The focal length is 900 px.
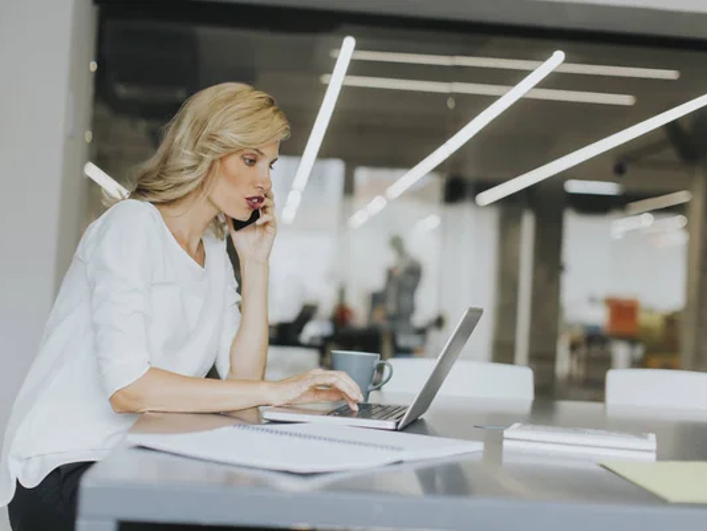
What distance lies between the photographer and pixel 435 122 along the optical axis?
4534mm

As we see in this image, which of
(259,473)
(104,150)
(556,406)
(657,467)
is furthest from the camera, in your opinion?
(104,150)

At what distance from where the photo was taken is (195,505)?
78cm

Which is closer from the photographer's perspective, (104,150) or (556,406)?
(556,406)

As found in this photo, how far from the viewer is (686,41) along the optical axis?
184 inches

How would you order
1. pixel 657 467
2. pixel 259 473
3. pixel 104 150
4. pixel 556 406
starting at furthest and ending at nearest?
pixel 104 150 > pixel 556 406 > pixel 657 467 > pixel 259 473

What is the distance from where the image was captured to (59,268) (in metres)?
3.80

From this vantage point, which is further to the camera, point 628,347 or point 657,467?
point 628,347

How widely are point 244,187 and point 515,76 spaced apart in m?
2.94

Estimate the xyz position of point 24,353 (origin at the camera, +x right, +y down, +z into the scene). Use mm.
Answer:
(-1358, 364, 3692)

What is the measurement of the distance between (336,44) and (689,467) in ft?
12.1

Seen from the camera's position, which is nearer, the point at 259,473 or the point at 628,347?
the point at 259,473

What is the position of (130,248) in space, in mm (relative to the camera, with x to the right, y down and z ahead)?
(-398, -30, 1602)

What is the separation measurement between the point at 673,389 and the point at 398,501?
1.97 metres

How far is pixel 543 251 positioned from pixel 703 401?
222 cm

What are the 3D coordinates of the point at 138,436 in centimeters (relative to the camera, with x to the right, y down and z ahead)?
(-25, 20, 103)

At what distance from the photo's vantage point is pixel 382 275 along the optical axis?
4487mm

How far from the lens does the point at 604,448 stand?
1184 millimetres

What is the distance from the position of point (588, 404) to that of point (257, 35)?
9.46 feet

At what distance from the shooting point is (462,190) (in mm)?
4564

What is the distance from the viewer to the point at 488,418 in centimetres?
164

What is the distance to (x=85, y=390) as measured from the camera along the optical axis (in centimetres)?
163

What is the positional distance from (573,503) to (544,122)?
158 inches
